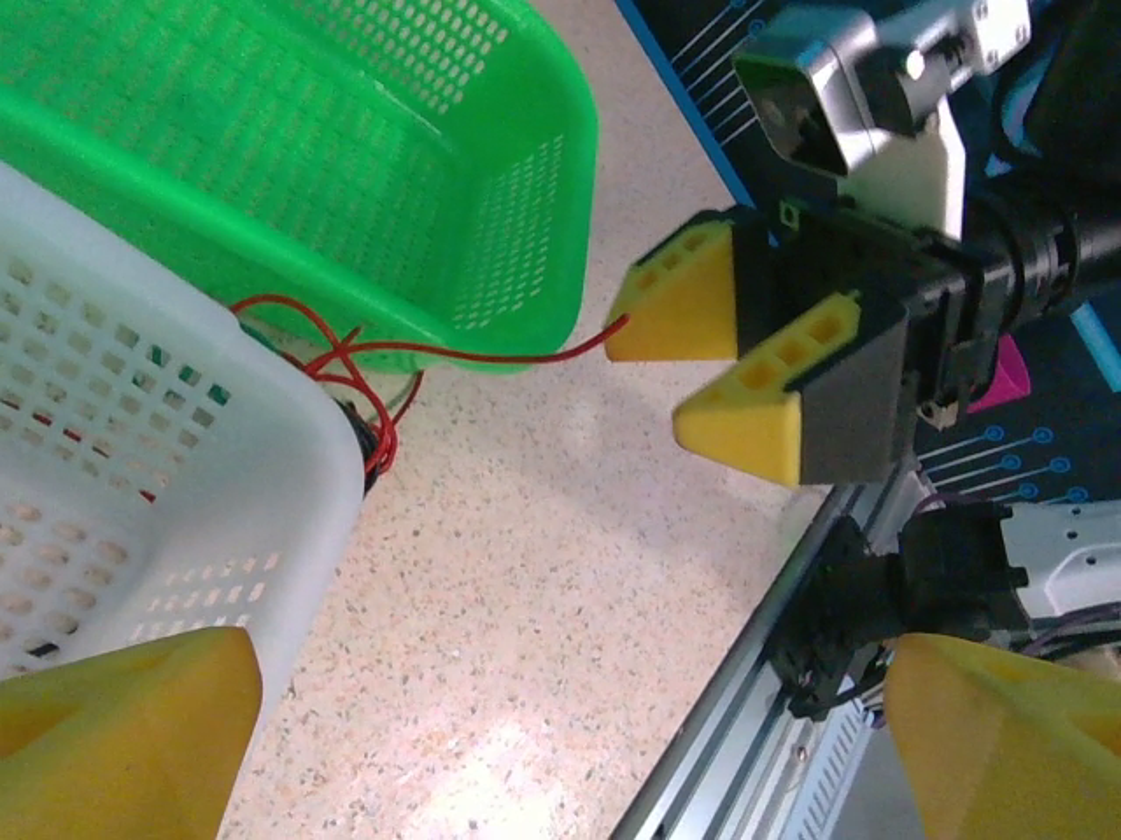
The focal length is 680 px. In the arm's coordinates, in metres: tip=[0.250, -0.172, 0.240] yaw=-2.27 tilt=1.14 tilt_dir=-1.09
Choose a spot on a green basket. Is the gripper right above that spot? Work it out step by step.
Green basket: pixel (379, 161)
Going straight down, the gripper lands at: (176, 750)
Error right in the image: about 0.025 m
Error up in the image: about 0.327 m
Image right, in the arm's axes = (cos(yaw), sin(yaw)) = (cos(-2.27), sin(-2.27)) = (-0.644, -0.765)
Image up, in the arm's axes = (-sin(yaw), cos(yaw)) = (0.765, -0.644)
Move = error right * image right + error up * image up = 0.025 * (-0.644, -0.765) + 0.327 * (0.765, -0.644) = (0.234, -0.230) m
New position = tip + move = (0.250, -0.172) + (0.234, -0.230) = (0.484, -0.402) m
Distance to move = sqrt(0.234^2 + (-0.230)^2) = 0.328 m
Lined up (within 0.02 m)? 0.328 >= 0.02, so no
